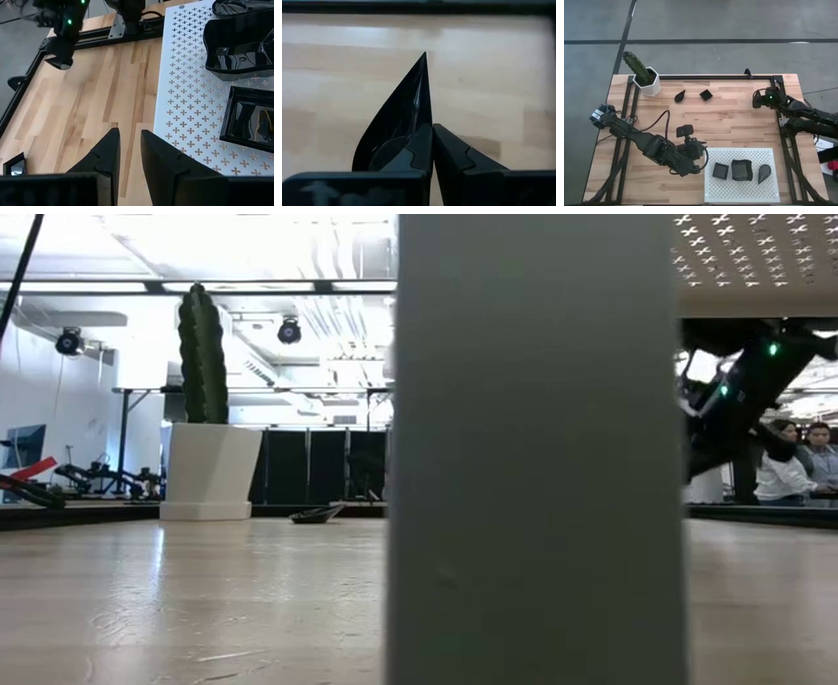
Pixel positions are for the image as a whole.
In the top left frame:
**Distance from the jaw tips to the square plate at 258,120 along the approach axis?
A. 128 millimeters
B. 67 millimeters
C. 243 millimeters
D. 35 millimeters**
B

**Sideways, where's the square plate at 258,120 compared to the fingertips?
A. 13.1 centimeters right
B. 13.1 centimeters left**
A

